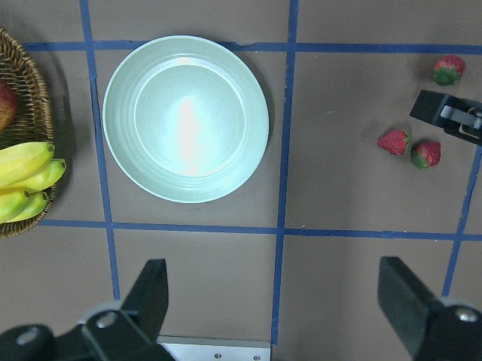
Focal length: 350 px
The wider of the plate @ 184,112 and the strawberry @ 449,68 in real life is the plate.
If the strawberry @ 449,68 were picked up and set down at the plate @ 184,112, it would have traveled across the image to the left.
